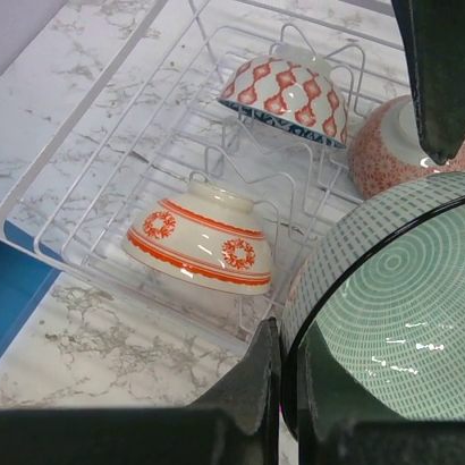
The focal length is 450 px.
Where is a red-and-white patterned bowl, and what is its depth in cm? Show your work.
Position in the image: (284, 87)
Edges: (238, 68), (346, 109)
Span in pixels = √((346 − 238)² + (109 − 68)²) = 116 px
True span ≈ 9.0 cm
Distance = focal length × true span / span in pixels = 450 × 9.0 / 116 = 34.9 cm
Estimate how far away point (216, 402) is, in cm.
8.0
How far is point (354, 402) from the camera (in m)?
0.081
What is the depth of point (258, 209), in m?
0.432
